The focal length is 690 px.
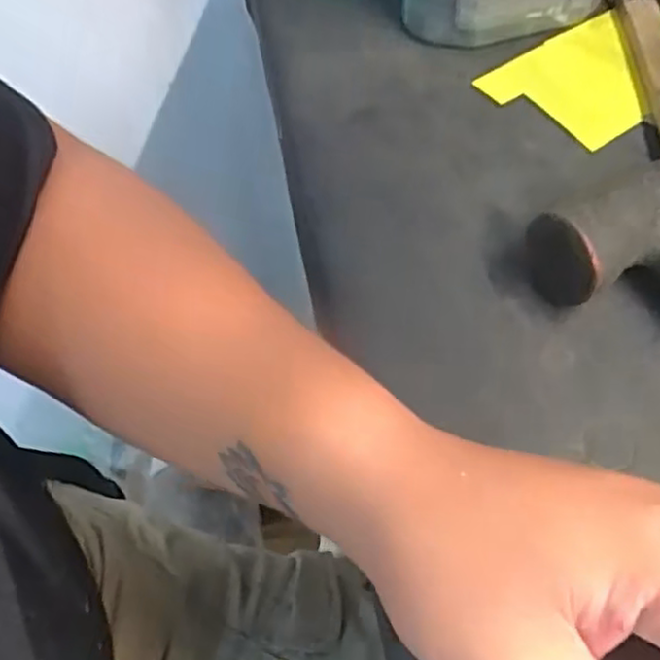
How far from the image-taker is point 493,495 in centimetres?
18.1

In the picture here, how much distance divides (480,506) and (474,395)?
3.83 inches

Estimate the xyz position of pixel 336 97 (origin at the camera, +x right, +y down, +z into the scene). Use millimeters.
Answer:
(6, -121, 382)

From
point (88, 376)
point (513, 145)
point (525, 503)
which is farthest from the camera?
point (513, 145)

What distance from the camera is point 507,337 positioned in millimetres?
295

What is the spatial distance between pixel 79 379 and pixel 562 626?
222 mm

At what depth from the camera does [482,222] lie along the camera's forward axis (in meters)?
0.337

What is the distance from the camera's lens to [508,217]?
338 millimetres

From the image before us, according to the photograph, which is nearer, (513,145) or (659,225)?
(659,225)

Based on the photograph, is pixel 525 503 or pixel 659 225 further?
pixel 659 225

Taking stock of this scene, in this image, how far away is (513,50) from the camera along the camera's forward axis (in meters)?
0.406

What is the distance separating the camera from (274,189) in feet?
2.079

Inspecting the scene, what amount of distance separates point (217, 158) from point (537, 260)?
38.5 centimetres

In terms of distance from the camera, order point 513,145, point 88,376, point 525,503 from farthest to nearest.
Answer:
1. point 513,145
2. point 88,376
3. point 525,503

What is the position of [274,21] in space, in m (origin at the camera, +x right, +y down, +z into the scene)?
(-0.031, -0.180, 0.436)

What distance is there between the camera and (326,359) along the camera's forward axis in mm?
254

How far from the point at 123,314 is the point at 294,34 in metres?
0.232

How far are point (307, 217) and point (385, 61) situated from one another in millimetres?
102

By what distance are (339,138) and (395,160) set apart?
32 mm

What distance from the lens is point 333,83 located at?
1.277ft

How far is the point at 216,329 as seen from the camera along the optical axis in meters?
0.261

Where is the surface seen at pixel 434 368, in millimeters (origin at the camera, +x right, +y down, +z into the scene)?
(41, 16, 263)
